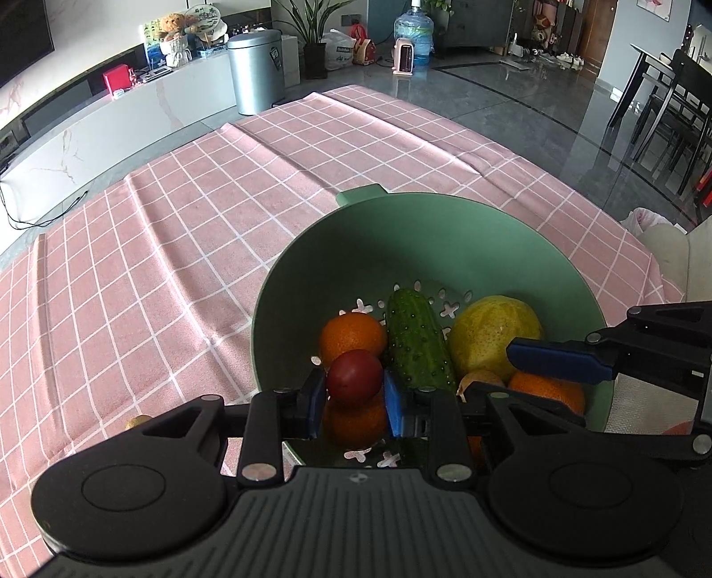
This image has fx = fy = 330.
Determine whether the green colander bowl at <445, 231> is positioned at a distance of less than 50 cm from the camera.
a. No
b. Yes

b. Yes

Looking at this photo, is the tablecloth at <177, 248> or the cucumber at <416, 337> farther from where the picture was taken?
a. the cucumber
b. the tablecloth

b. the tablecloth

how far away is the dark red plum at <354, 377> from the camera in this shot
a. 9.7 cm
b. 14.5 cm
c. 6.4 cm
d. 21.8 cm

b. 14.5 cm

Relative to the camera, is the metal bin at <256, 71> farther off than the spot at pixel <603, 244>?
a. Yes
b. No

a. Yes

